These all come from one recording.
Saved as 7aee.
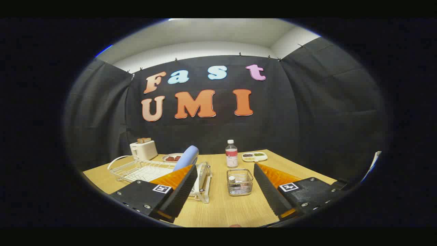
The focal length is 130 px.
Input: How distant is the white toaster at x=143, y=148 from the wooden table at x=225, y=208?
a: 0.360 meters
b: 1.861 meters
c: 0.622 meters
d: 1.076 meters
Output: c
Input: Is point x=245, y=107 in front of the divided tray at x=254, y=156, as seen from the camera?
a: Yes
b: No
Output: b
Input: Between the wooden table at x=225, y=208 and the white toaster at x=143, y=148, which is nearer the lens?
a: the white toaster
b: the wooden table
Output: b
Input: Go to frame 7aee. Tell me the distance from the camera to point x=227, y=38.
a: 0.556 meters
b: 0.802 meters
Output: b
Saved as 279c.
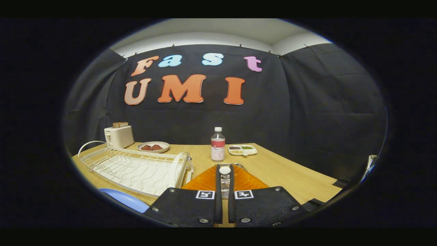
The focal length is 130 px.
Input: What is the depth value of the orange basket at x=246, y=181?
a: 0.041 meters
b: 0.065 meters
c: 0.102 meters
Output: c
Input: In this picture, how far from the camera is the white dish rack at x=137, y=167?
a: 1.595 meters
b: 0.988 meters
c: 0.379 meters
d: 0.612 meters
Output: c
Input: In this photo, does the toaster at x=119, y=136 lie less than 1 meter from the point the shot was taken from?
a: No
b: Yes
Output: b
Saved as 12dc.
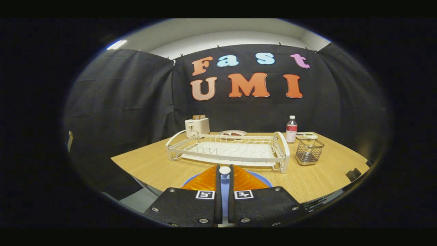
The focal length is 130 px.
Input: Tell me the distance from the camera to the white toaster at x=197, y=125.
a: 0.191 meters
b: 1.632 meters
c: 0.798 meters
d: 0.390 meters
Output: c
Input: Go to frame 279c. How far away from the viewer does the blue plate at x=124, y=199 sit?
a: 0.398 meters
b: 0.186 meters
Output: b
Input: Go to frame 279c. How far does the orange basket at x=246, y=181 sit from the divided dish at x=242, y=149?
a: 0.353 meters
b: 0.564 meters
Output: b
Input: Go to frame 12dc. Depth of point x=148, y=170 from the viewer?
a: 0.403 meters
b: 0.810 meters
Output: a
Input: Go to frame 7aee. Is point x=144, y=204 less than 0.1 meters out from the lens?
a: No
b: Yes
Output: b
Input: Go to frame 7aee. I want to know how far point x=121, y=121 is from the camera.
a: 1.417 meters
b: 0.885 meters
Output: b
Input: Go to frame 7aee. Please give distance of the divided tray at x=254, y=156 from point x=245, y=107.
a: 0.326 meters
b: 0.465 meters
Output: a
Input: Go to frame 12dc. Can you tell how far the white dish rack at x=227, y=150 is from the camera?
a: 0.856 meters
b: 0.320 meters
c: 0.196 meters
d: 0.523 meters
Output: d
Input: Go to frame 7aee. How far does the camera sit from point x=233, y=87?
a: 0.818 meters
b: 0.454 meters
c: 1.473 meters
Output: a
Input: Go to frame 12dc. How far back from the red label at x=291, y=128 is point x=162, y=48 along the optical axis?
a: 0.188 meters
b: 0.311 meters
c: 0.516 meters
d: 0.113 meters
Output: c
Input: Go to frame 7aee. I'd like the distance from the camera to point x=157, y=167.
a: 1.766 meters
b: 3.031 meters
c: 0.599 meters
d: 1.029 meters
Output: c
